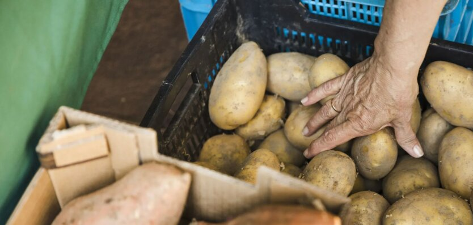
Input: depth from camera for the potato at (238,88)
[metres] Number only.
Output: 0.998
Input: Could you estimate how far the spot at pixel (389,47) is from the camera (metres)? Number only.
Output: 0.880
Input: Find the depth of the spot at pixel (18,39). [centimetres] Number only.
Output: 74.5
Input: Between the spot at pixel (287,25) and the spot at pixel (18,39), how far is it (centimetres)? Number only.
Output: 41.8
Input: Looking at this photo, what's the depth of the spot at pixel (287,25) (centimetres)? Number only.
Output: 104.9
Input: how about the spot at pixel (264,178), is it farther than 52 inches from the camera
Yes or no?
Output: no
